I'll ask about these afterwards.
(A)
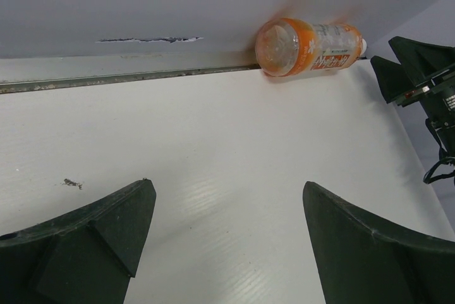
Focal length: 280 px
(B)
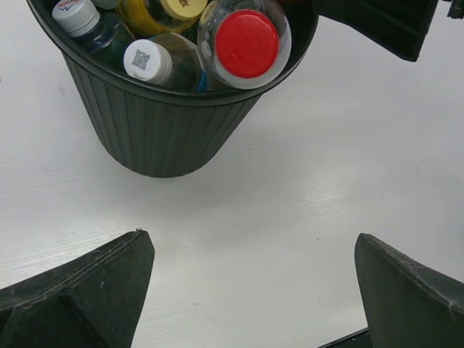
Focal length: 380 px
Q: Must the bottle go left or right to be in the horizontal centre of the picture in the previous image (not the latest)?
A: Left
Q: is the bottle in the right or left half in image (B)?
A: Left
